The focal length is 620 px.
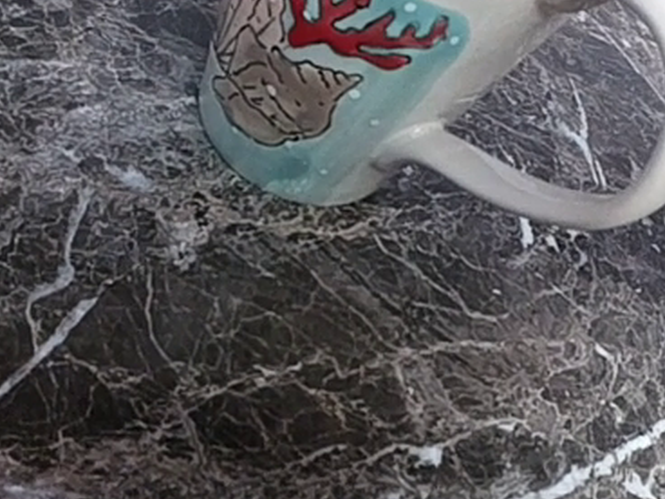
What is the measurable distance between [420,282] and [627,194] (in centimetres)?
10.0

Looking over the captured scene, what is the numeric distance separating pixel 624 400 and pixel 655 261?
83mm

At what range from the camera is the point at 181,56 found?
0.678 feet

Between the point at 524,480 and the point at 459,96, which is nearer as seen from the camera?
the point at 459,96

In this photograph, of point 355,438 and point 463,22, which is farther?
point 355,438

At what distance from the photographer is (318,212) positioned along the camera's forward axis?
20.0 centimetres

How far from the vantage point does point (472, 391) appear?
0.632 feet

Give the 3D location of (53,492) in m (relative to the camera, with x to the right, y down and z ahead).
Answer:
(-0.068, 0.057, 0.131)

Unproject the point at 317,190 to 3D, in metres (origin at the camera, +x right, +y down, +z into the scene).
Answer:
(-0.005, -0.018, 0.189)

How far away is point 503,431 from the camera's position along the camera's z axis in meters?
0.191

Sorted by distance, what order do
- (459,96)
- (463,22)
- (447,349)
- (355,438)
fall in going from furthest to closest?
(447,349), (355,438), (459,96), (463,22)

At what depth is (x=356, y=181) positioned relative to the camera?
18.8cm

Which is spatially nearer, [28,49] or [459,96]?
[459,96]

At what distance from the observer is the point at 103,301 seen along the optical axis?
15.8 centimetres

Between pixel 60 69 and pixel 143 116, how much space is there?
33 mm

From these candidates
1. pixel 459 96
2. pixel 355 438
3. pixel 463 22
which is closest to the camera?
pixel 463 22

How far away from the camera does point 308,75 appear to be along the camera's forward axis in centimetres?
14.6

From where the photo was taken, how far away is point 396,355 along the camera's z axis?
0.187 metres

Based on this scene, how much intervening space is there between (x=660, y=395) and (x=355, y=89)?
0.607ft

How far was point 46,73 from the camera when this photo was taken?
182 mm

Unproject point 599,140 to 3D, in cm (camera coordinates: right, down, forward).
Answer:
(13.5, -5.7, 29.2)

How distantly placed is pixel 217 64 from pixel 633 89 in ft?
0.903

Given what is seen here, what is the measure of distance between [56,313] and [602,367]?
0.193 metres
